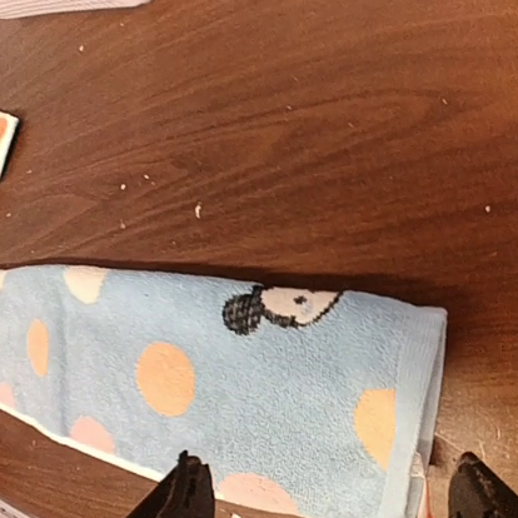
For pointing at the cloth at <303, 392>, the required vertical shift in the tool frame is down.
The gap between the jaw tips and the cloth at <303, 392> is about 9.3 centimetres.
